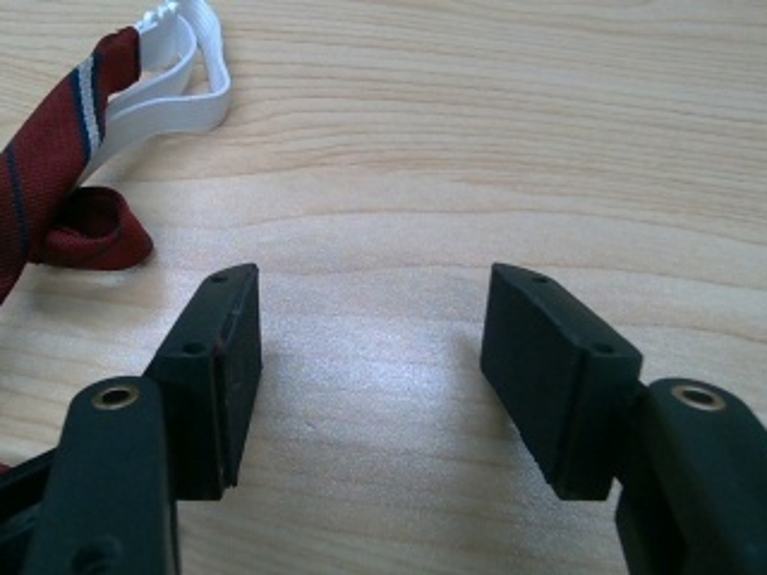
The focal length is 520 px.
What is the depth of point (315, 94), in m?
0.152
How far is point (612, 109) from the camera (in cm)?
14.9
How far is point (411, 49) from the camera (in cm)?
16.2
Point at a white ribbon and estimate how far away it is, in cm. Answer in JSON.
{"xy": [152, 111], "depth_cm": 13.0}
